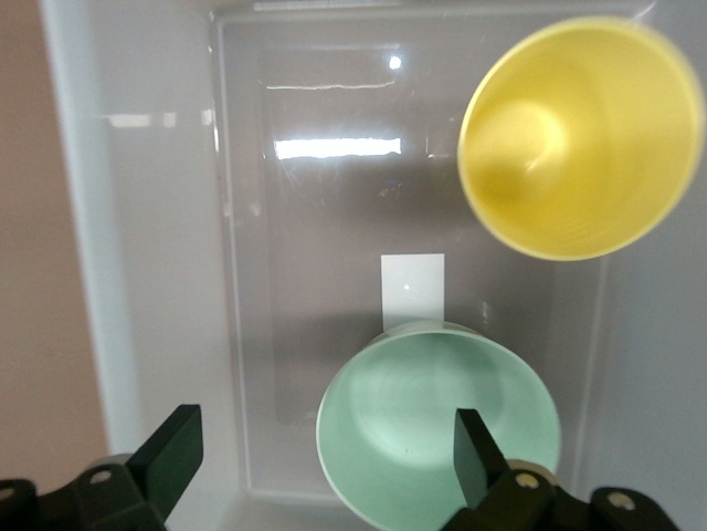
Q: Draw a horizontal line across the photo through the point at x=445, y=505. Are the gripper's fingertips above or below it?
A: above
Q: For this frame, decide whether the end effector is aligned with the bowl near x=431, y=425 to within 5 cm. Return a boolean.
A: false
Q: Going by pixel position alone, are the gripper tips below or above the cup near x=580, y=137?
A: below
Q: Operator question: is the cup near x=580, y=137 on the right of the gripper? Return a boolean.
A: true
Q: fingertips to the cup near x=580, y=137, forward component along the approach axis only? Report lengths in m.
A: 0.047 m
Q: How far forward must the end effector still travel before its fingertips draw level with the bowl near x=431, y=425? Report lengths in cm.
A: 9.1 cm
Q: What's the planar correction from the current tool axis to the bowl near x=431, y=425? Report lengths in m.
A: right: 0.055 m / down: 0.040 m
